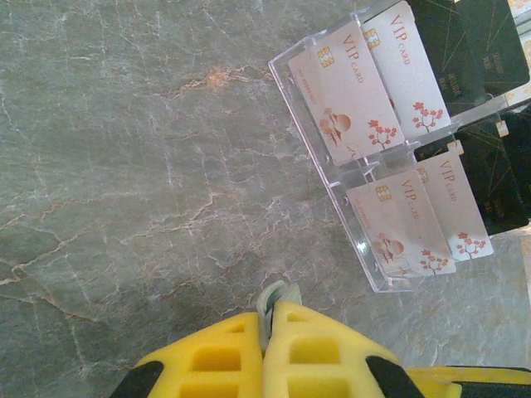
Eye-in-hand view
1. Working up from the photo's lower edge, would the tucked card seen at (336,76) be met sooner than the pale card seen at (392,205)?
No
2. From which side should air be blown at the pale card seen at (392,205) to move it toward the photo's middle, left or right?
Right
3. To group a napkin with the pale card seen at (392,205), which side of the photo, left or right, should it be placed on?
Right
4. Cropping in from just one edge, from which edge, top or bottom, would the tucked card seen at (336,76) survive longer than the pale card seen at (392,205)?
Bottom
